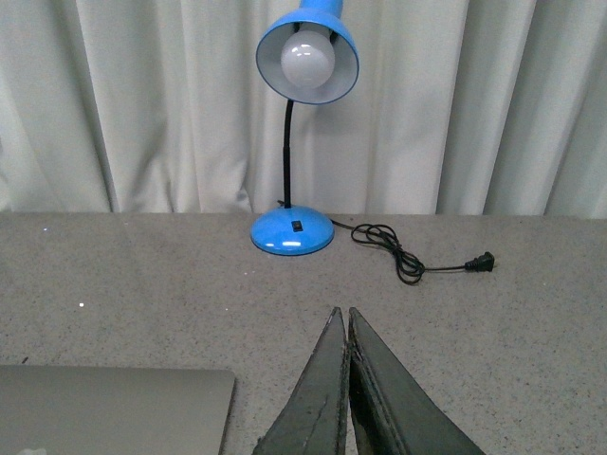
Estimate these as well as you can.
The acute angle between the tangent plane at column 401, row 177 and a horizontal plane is 88°.
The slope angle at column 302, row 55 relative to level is 84°.
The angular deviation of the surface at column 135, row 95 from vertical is 2°.
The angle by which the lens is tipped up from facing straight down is 60°.
